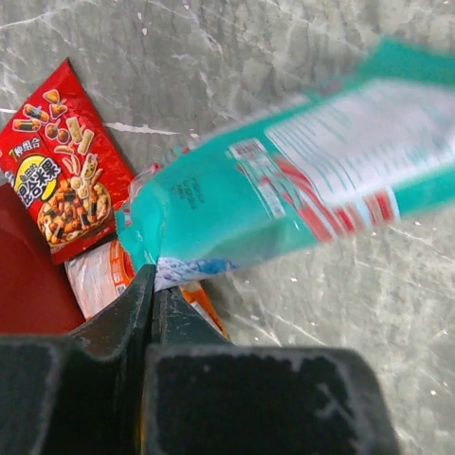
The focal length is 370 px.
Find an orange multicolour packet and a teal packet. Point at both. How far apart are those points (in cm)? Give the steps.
Orange multicolour packet: at (55, 152), depth ≈ 30.3 cm
Teal packet: at (375, 147), depth ≈ 11.4 cm
Difference across the image ≈ 16.4 cm
Depth difference = 30.3 - 11.4 = 18.9 cm
Total distance = √(difference across the image² + depth difference²) = √(16.4² + 18.9²) = 25.0 cm
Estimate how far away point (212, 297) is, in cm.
31.4
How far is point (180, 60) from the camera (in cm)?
26.0
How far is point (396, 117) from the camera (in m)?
0.12
